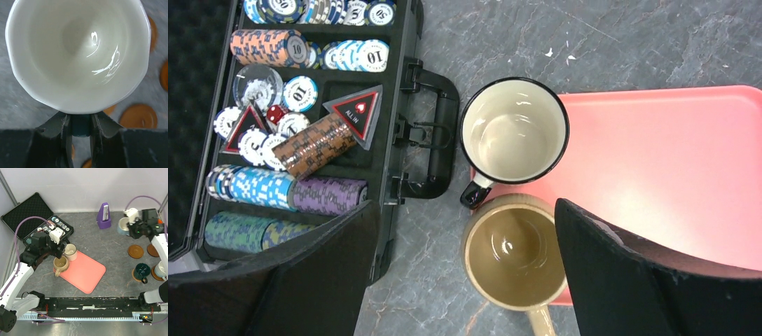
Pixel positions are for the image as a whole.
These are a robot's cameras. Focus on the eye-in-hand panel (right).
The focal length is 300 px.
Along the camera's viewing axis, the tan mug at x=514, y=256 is 0.318 meters out.
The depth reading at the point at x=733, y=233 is 0.299 meters.
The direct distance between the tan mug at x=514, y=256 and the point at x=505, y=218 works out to 0.040 meters.
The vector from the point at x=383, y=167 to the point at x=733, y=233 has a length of 0.357 meters.
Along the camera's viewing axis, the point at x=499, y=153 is 0.332 meters out.
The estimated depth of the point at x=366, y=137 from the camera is 0.317 meters.
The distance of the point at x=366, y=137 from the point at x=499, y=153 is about 0.142 meters.
